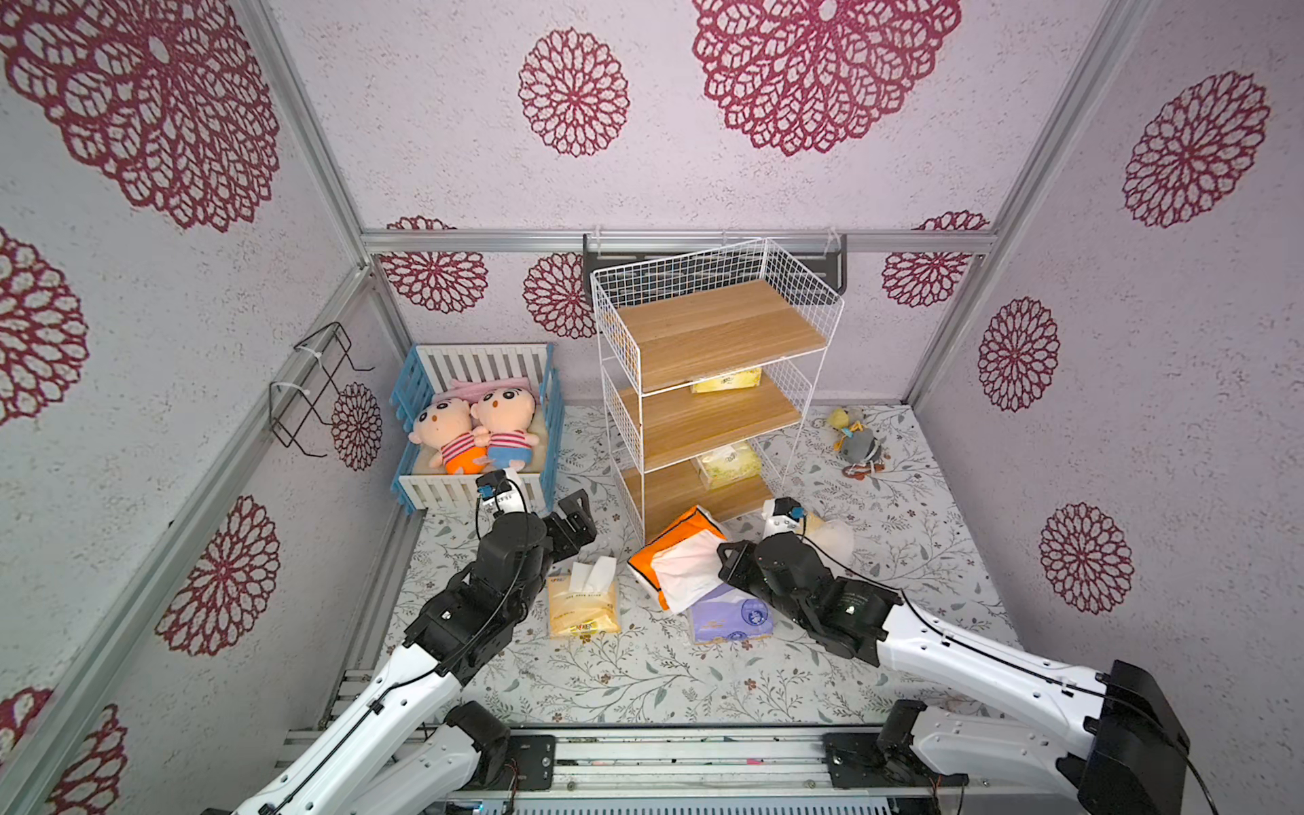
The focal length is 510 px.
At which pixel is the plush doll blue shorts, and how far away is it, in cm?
(507, 415), 100.9 cm
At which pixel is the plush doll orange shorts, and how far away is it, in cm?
(447, 427), 102.0 cm
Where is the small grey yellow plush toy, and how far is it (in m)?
(857, 445), 1.086 m
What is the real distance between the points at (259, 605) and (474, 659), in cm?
45.9
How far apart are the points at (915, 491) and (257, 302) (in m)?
1.225
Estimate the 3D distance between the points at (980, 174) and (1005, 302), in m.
0.238
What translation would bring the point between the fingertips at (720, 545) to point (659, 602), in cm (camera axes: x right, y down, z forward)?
-9.7, 8.3, -2.3
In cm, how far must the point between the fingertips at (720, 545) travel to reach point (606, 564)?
20.0
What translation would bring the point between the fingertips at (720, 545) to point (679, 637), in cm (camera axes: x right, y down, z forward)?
-5.9, 17.6, 8.5
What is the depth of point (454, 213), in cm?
92.3
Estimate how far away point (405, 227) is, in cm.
94.2
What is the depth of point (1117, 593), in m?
0.739
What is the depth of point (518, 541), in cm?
52.5
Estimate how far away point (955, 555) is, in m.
0.987
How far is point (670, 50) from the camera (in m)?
0.741
